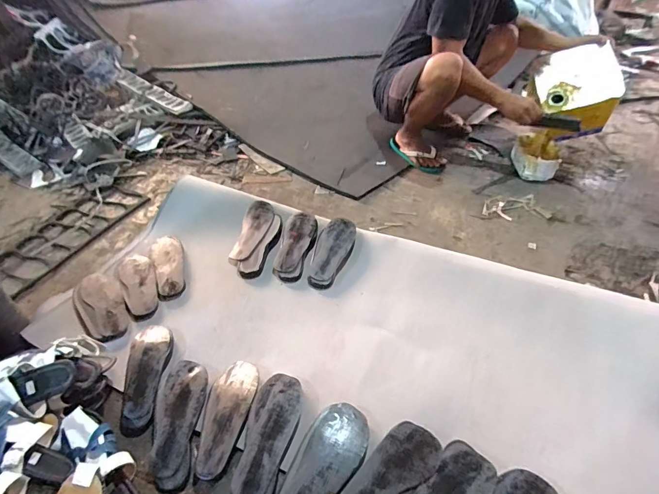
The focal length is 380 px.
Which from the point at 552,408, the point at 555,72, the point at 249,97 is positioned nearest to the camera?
the point at 552,408

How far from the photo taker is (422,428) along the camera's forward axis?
2.428ft

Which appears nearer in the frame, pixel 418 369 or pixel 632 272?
pixel 418 369

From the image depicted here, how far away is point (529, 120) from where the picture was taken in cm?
132.5

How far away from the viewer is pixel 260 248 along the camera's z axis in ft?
3.68

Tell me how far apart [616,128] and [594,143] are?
15.5 cm

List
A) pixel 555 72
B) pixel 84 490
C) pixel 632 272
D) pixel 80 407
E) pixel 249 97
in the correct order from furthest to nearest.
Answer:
1. pixel 249 97
2. pixel 555 72
3. pixel 632 272
4. pixel 80 407
5. pixel 84 490

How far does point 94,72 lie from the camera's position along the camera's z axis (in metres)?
1.67

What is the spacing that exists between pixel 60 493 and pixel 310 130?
4.629ft

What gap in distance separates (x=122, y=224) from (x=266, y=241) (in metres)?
0.53

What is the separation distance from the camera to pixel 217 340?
2.962 ft

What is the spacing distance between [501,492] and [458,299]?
1.464 ft

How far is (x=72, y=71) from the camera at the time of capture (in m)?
1.66

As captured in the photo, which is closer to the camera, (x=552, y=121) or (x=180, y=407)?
(x=180, y=407)

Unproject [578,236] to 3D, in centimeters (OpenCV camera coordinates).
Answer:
(75.0, -3.2, 123.4)

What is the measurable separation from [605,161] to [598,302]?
85.0 centimetres

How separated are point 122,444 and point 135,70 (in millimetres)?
1701

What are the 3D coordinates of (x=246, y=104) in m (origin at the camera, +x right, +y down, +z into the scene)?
(-0.391, -0.663, 1.743)

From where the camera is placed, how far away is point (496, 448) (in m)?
0.74

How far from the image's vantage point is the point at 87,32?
5.697 feet

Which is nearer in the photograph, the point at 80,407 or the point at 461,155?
the point at 80,407

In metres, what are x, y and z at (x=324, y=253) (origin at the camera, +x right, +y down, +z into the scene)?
(-0.020, 0.019, 1.097)

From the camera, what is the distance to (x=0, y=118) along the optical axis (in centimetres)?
142.9
